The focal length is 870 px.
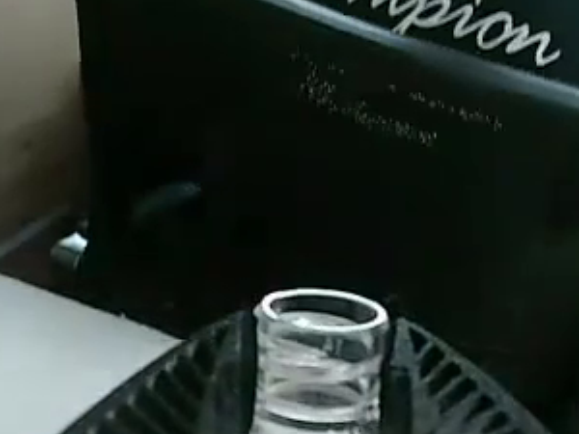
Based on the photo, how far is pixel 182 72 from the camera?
64.1 cm

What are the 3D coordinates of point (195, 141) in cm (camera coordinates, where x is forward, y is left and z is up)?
(67.1, 7.1, 5.8)

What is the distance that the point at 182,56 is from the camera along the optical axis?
63.4 centimetres

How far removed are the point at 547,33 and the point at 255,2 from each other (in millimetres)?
261

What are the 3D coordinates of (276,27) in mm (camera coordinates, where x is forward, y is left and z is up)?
(591, 8, 128)

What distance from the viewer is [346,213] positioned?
0.663 metres

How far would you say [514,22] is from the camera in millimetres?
701

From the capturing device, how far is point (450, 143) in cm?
59.5

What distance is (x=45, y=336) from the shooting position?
539 millimetres

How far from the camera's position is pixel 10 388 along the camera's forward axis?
48.4cm

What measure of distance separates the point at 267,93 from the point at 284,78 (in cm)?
2.3

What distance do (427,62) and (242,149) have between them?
16.8cm

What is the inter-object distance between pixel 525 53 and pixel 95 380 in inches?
16.74

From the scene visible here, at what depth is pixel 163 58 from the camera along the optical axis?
0.638m

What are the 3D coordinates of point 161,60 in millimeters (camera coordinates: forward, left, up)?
(639, 93, 114)

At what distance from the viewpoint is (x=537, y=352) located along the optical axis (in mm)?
665
